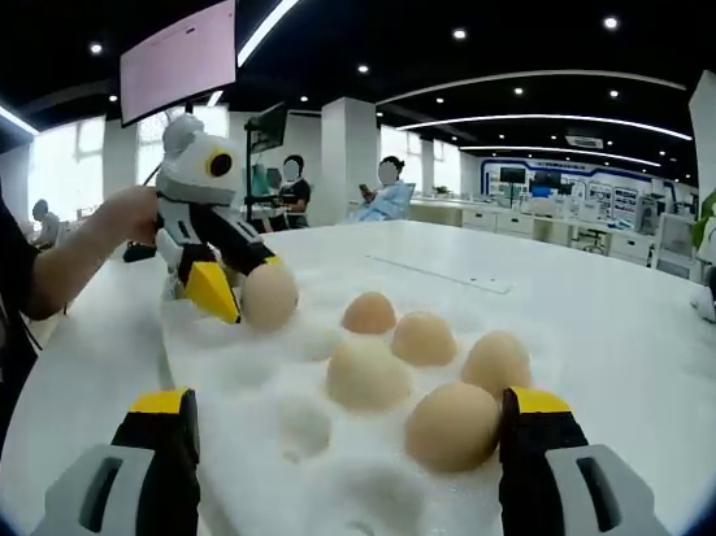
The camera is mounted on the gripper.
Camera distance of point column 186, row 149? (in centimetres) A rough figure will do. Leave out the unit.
19
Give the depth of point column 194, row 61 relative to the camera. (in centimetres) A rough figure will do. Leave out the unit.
61
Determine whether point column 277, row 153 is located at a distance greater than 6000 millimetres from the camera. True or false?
False.
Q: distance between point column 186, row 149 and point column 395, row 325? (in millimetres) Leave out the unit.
232
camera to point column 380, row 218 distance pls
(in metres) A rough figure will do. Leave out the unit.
2.23
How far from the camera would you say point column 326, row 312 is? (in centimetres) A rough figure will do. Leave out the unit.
23
